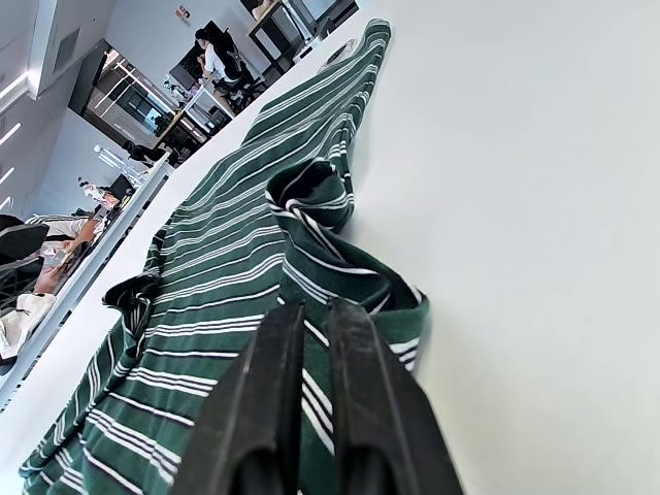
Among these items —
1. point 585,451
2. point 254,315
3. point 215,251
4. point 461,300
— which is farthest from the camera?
point 215,251

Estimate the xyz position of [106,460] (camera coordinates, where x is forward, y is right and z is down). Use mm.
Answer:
(193, -137, 118)

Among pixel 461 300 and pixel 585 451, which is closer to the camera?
pixel 585 451

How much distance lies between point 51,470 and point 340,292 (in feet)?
1.069

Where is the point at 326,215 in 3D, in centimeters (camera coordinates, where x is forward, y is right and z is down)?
(15.7, 0.0, -2.8)

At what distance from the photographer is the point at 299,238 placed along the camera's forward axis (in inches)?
5.52

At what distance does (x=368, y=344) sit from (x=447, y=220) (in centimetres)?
9.0

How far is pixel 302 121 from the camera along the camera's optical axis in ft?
1.129

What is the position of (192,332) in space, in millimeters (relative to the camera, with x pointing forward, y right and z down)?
(208, -89, 41)

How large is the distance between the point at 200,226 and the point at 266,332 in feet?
0.982

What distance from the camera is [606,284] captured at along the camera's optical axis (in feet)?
0.293

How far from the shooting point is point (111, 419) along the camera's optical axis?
0.217 meters

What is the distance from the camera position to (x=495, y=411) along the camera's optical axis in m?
0.088

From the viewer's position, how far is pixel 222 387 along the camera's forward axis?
64 mm

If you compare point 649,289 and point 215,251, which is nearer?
point 649,289

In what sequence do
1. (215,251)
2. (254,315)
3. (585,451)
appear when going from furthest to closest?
(215,251) > (254,315) > (585,451)

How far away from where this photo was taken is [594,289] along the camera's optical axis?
91mm

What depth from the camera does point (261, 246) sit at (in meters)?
0.202

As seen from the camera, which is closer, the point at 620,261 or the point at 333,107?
the point at 620,261

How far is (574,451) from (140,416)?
218mm

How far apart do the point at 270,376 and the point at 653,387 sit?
0.086 meters

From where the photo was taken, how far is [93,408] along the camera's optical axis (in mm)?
257

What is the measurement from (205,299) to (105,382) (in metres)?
0.136
